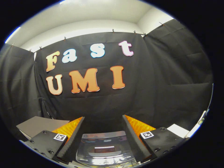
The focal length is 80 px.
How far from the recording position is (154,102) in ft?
3.137

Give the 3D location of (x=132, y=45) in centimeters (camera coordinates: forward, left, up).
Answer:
(92.4, -31.5, 62.7)

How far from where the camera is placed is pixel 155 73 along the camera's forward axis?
941 mm

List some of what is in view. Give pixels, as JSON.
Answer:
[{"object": "white ceiling", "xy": [96, 16]}]

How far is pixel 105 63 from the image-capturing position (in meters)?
0.893

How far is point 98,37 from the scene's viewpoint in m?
0.884

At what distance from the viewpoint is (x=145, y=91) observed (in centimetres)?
94.8

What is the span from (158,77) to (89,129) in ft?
4.471

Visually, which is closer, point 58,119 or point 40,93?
point 40,93

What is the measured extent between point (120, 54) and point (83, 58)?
47.7 cm

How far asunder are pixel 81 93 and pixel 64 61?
555 millimetres

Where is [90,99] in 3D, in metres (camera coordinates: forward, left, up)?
(0.890, 0.265, -0.215)

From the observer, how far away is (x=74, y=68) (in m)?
0.849

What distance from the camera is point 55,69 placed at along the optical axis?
0.810m

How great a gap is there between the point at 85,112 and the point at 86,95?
11.15 inches

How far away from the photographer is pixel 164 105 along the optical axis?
0.821 meters

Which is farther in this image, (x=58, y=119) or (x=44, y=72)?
(x=58, y=119)
